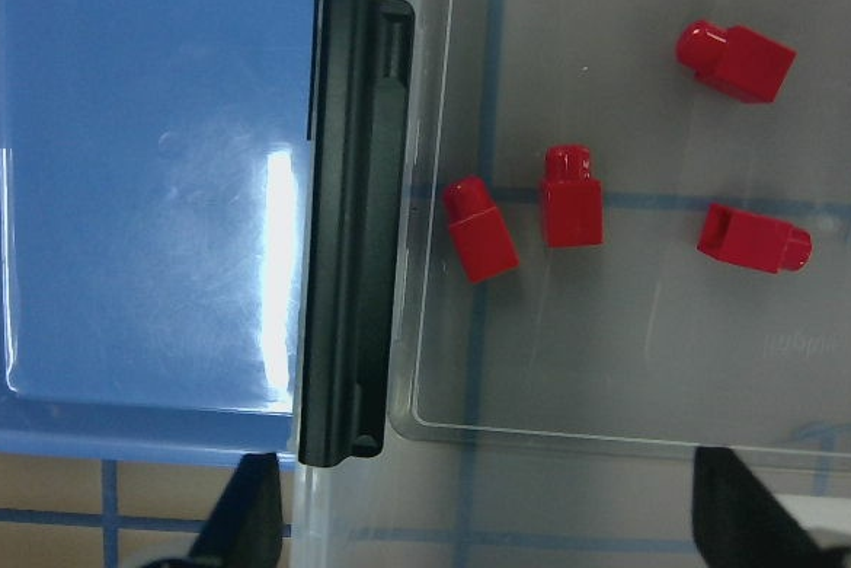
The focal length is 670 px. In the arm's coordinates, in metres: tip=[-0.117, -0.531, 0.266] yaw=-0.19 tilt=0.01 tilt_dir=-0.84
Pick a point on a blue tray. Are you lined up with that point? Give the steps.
Blue tray: at (137, 42)
Where the gripper would land: (449, 262)
Offset right in the image ≈ -0.185 m
Offset up in the image ≈ 0.137 m
Image right, in the arm's axes = (cos(yaw), sin(yaw)) = (cos(-0.19), sin(-0.19)) = (0.982, -0.189)
Image up, in the arm's axes = (-sin(yaw), cos(yaw)) = (0.189, 0.982)
Move = offset right × image right + offset up × image up = -0.185 × (0.982, -0.189) + 0.137 × (0.189, 0.982) = (-0.156, 0.169) m
Target = tip + move = (-0.117, -0.531) + (-0.156, 0.169) = (-0.273, -0.362) m
Distance to move = √((-0.156)² + 0.169²) = 0.230 m
Lined up (within 0.02 m)? 0.230 ≥ 0.02, so no
